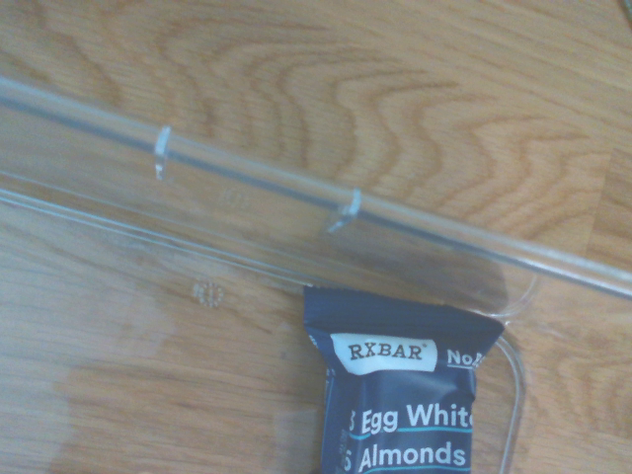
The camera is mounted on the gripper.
Kindly provide the distance between pixel (629, 91) and pixel (506, 61).
1) 0.096 m
2) 0.050 m
Answer:
2) 0.050 m
Would you say pixel (506, 61) is behind pixel (7, 35), depth-wise, from the camera's view?
1) Yes
2) No
Answer:
1) Yes
Estimate the distance between the camera and pixel (514, 92).
1) 0.207 m
2) 0.300 m
Answer:
1) 0.207 m
For this image, determine the depth of pixel (551, 210).
1) 0.325 m
2) 0.210 m
Answer:
2) 0.210 m
How far is pixel (514, 92) away from pixel (424, 132)?
1) 0.022 m
2) 0.013 m
3) 0.061 m
4) 0.037 m
Answer:
4) 0.037 m
How much distance separates the camera from pixel (500, 400)?
1) 0.452 m
2) 0.306 m
3) 0.207 m
Answer:
3) 0.207 m
